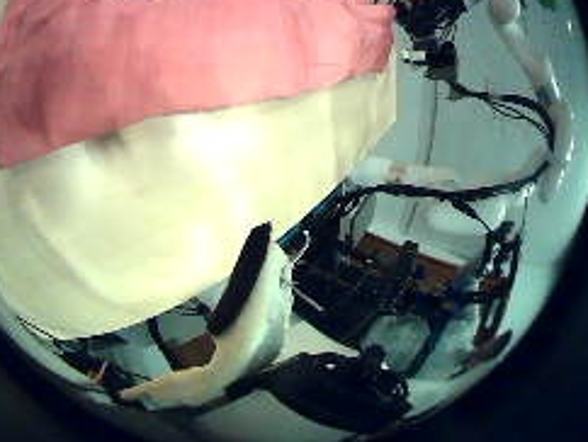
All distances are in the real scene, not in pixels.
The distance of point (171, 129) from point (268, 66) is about 0.120 m.
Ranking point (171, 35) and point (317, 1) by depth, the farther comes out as point (317, 1).
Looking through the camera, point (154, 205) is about 0.155 m away.
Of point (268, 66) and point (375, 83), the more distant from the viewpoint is point (375, 83).
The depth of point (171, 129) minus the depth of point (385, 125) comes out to -0.426 m.
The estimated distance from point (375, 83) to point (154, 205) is 0.554 m.
